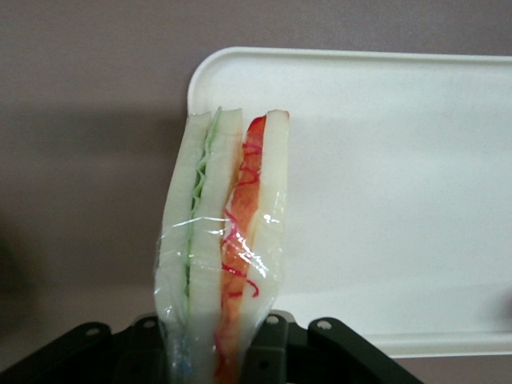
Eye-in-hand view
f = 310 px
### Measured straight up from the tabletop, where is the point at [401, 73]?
Measured up from the tabletop, the point at [401, 73] is at 0.0 cm.

